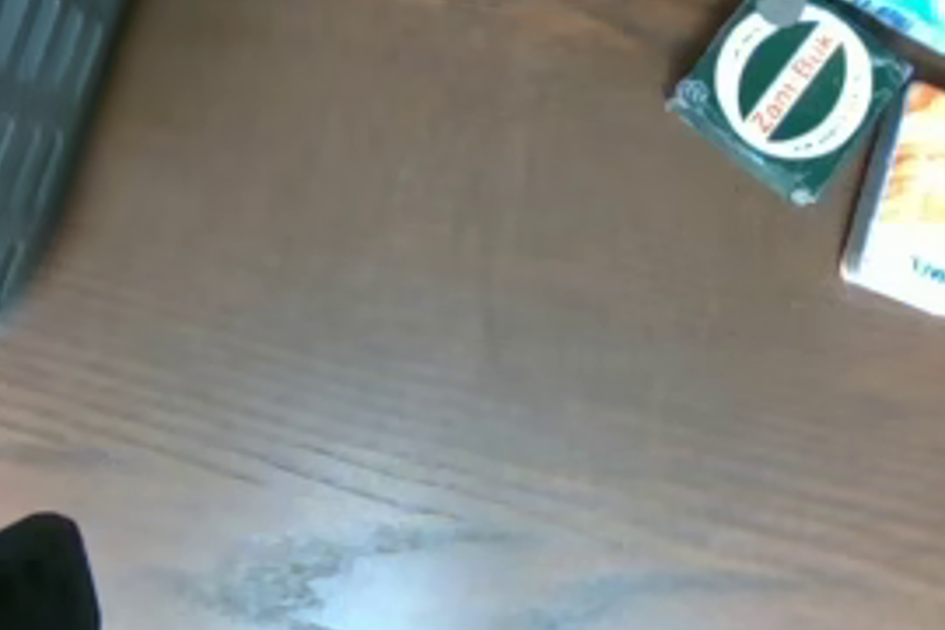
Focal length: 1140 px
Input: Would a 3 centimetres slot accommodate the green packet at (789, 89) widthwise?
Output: No
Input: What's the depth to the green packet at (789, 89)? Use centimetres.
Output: 40.0
